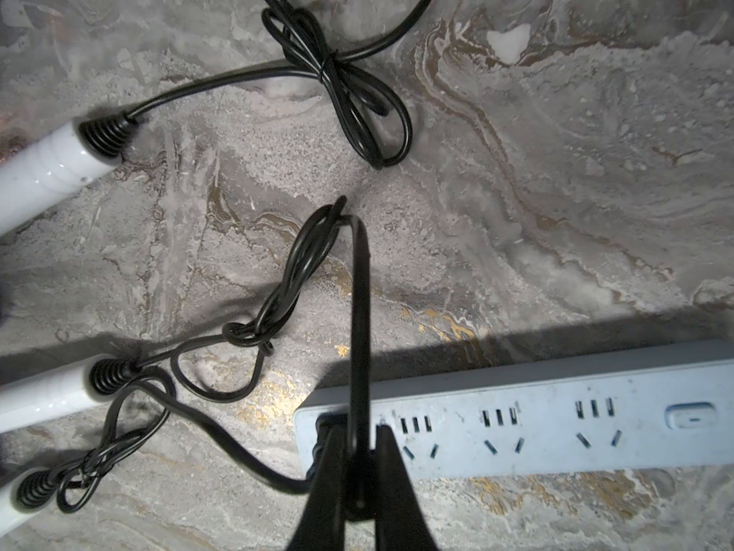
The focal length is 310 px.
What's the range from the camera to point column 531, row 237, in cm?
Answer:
around 17.1 centimetres
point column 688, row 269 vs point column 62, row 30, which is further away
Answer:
point column 62, row 30
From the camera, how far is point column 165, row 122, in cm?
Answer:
around 21.1 centimetres
